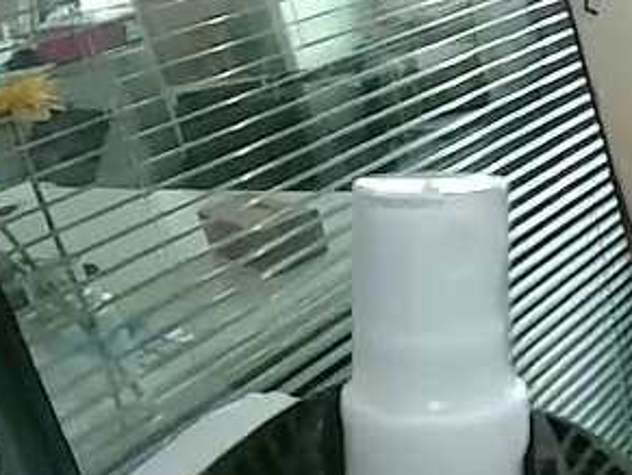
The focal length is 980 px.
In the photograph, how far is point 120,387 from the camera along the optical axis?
2.555ft

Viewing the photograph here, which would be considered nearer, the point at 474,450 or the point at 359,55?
the point at 474,450

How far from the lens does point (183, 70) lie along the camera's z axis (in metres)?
0.798

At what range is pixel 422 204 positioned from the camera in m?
0.116

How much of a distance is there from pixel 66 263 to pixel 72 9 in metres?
0.181

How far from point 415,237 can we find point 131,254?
2.234 feet

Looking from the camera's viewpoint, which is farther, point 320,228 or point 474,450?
point 320,228

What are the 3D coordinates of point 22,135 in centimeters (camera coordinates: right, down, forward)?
(-19.9, -7.0, 72.3)

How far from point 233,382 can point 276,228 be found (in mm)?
136

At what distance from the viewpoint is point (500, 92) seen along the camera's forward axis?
40.37 inches

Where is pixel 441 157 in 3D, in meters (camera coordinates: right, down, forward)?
(0.125, -0.081, 0.979)

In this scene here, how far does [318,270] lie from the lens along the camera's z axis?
2.910ft

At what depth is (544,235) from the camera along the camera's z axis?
107.6 cm

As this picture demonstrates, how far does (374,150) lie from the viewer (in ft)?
3.041

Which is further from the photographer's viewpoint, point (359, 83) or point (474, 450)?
point (359, 83)

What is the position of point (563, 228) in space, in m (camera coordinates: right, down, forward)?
(0.281, -0.011, 1.094)

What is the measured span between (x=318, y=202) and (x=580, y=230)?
0.382 meters

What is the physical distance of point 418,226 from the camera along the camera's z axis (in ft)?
0.383

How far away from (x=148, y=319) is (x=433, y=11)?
1.359ft

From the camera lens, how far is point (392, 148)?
940mm

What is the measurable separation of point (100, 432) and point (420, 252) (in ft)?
2.268
